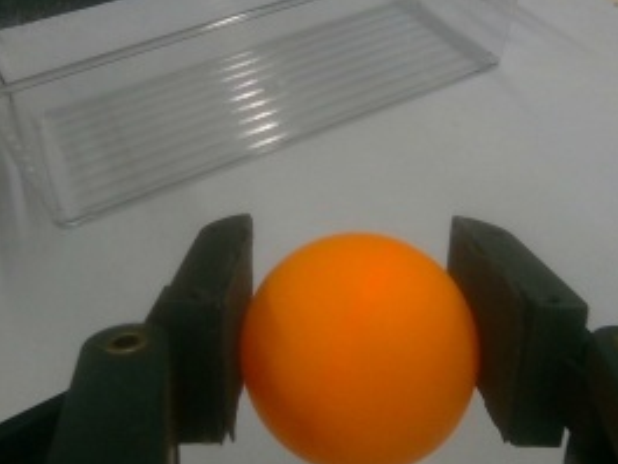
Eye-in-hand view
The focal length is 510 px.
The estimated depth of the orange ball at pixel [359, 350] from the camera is sixty-two millimetres.
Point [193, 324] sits sixty-seven millimetres from the camera.
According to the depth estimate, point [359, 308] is sixty-four millimetres from the camera.
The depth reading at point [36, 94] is one hundred eighty-one millimetres.
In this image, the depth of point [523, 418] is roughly seventy millimetres.
